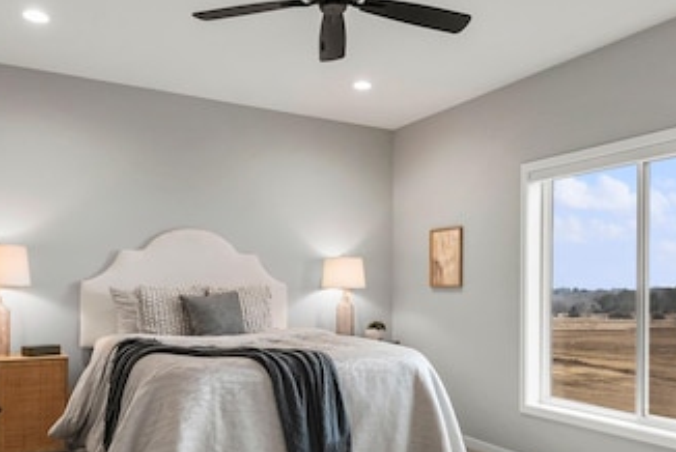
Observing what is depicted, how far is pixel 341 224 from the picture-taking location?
5.67 m

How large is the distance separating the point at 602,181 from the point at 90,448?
3.57 meters

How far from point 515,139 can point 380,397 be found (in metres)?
2.33

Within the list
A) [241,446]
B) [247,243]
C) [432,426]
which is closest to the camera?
[241,446]

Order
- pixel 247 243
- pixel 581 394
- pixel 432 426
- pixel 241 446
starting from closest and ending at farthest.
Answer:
1. pixel 241 446
2. pixel 432 426
3. pixel 581 394
4. pixel 247 243

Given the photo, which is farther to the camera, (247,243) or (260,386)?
(247,243)

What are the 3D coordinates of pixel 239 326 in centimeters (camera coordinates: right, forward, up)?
(-70, 442, -73)

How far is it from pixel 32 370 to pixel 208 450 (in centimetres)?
175

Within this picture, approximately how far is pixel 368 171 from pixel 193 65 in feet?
6.62

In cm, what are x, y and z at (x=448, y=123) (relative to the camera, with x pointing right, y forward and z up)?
(92, 533, 83)

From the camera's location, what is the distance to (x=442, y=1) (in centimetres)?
345

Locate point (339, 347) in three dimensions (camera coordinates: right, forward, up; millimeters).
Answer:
(6, 3508, -694)

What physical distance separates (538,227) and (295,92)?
6.85 ft

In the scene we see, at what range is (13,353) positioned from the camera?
13.7ft

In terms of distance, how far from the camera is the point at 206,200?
16.6 feet

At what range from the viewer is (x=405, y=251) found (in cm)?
576

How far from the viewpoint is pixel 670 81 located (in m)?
3.57

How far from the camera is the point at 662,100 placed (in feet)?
11.8

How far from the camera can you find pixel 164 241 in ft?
15.8

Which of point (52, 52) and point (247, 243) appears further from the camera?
point (247, 243)

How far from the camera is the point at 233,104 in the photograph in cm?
526

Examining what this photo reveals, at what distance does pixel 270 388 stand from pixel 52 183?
258cm
